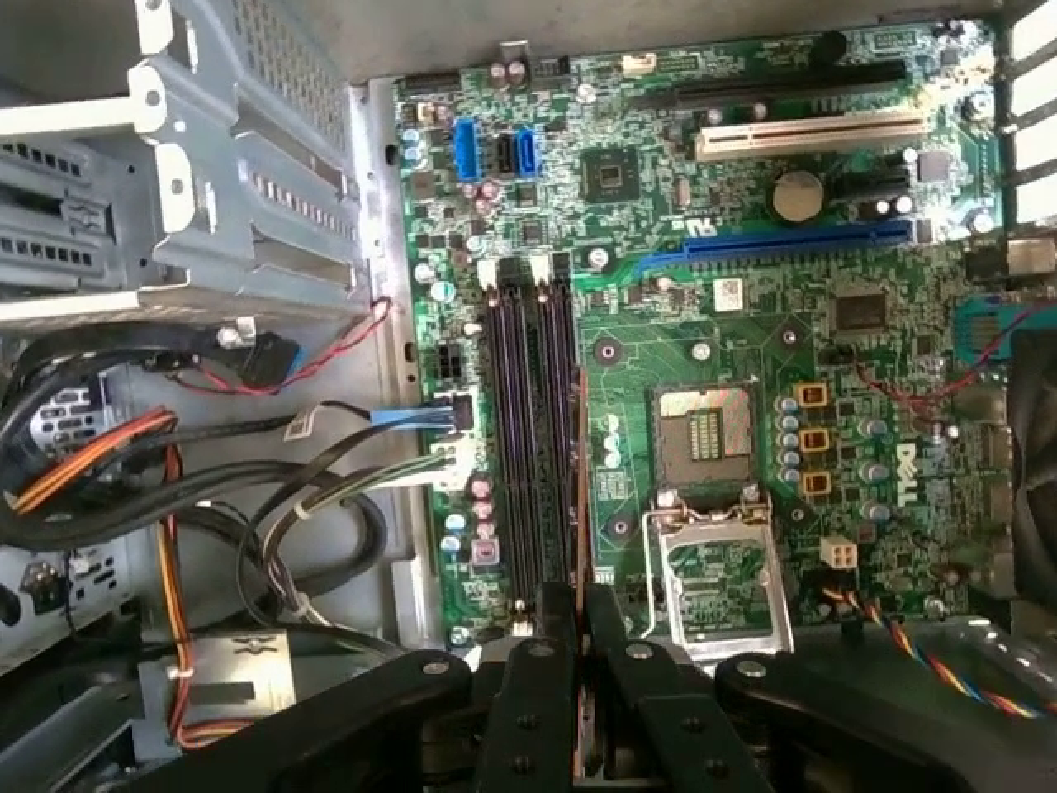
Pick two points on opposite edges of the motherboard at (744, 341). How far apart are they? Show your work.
True span ≈ 22.7 cm
Edges: (420, 361), (1004, 326)
Span in pixels = √((1004 − 420)² + (361 − 326)²) = 585 px
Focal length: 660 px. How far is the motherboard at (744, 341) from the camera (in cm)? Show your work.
Distance = focal length × true span / span in pixels = 660 × 22.7 / 585 = 25.6 cm
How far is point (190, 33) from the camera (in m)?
0.141
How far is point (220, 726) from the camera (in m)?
0.265
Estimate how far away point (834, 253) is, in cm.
26.5
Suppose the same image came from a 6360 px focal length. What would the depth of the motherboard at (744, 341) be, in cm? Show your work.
Distance = focal length × true span / span in pixels = 6360 × 22.7 / 585 = 246.8 cm
